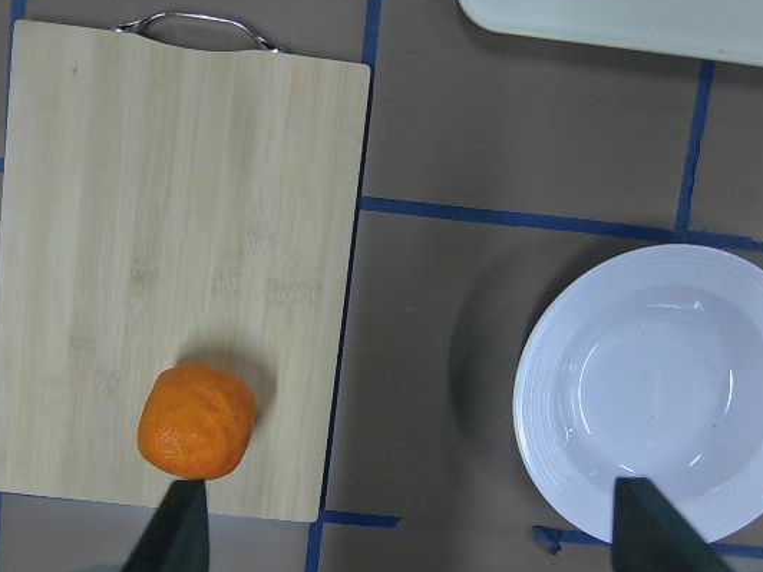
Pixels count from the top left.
gripper pushed 500 millimetres where it points... still short of the plate @ [657, 396]?
No.
What is the remaining forward travel for the fingers to reach the orange @ [197, 422]? (in mm) Say it as you would aloud.
Two hundred forty-seven millimetres.
Quick one: is the orange @ [197, 422] leftward of the tool tip?
Yes.
Is the plate @ [657, 396] leftward or rightward of the gripper?
Right.
